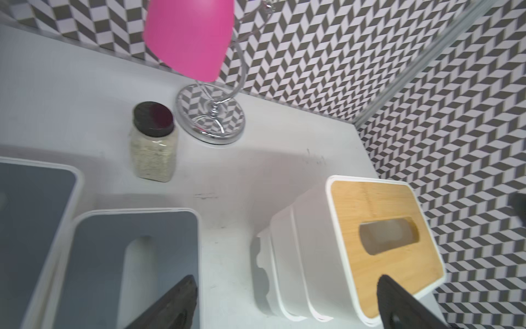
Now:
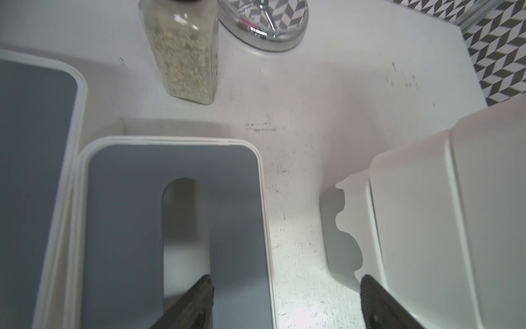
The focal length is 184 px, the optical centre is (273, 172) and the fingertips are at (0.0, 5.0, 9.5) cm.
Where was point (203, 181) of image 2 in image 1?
[156, 236]
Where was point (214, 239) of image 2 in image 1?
[160, 277]
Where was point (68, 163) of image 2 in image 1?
[62, 228]
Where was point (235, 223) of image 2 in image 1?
[177, 264]
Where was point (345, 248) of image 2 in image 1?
[261, 280]
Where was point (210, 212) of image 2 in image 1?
[159, 258]
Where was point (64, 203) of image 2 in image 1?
[55, 256]
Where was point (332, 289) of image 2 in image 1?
[259, 321]
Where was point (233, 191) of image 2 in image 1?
[177, 242]
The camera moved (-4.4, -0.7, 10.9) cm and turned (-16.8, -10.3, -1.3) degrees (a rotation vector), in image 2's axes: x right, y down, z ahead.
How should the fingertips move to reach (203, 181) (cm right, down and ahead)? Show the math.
Match in image 1: (156, 236)
Lens distortion: small
Without the rotation = (156, 236) rotated by (16.8, 10.3, 1.3) degrees = (202, 175)
Shift in y = 175 - 181 = -6 px, too small to triangulate
Depth by eye ≈ 14.6 cm
Right of the camera = (x - centre x) · depth / focal length = (203 - 273) · 14.6 / 184 = -5.6 cm
Down from the camera = (y - centre y) · depth / focal length = (181 - 172) · 14.6 / 184 = 0.7 cm
Offset = (right, down, depth) - fingertips = (-5.6, 0.7, 14.6) - (0.0, 5.0, 9.5) = (-5.6, -4.3, 5.1) cm
Between the fingers? no
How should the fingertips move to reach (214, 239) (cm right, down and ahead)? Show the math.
Match in image 1: (160, 277)
Lens distortion: small, but non-square pixels can throw off triangulation
Depth by eye ≈ 14.2 cm
Right of the camera ≈ -4.5 cm
Down from the camera ≈ 4.9 cm
Offset = (right, down, depth) - fingertips = (-4.5, 4.9, 14.2) - (0.0, 5.0, 9.5) = (-4.5, -0.1, 4.7) cm
Between the fingers? no
